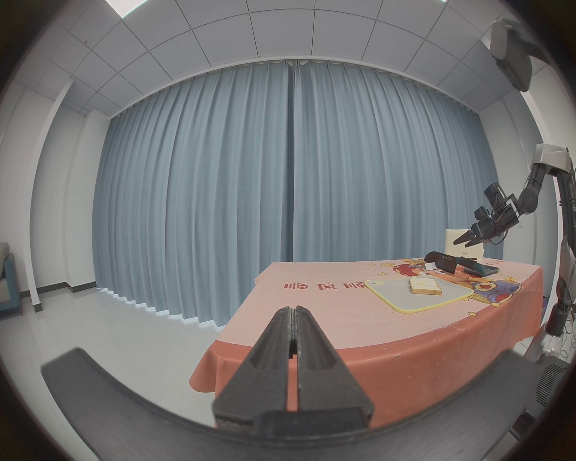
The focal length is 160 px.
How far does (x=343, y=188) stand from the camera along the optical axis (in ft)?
3.82

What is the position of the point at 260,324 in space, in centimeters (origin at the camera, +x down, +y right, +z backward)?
(15.6, -4.5, -23.1)

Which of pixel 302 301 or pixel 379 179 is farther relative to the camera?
pixel 379 179

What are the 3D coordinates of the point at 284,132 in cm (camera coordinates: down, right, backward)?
(-82.2, -3.2, -118.0)

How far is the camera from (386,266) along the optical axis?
59.3cm

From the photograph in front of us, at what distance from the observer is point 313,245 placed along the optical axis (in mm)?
1194

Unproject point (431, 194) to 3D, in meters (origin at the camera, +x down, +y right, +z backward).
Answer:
(-0.338, 1.323, -1.111)

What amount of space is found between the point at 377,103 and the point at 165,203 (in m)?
2.28

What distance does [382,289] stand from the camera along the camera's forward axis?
345mm

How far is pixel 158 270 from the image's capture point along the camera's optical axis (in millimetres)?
1246

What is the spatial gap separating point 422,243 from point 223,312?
1894 millimetres

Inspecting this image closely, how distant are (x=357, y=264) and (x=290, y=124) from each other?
4.065ft

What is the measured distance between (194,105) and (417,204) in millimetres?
2407

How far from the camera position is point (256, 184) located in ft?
3.91

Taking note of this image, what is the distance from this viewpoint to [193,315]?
1.24m

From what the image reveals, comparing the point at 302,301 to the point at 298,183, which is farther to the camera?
the point at 298,183

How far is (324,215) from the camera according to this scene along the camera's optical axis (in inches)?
46.69

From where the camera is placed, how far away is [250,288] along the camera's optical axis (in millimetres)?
1214

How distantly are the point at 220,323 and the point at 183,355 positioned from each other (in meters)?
0.46

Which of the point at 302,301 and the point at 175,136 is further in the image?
the point at 175,136

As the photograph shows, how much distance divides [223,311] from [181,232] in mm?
807
